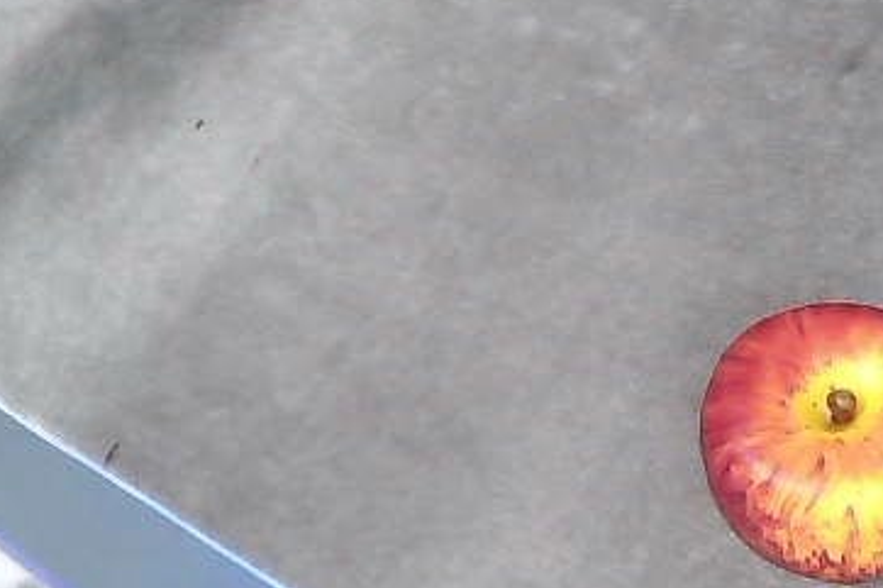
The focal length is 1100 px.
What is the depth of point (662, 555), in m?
0.346
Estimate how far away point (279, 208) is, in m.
0.464
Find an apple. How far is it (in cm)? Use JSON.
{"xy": [840, 435], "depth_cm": 27.6}
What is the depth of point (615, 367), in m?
0.376
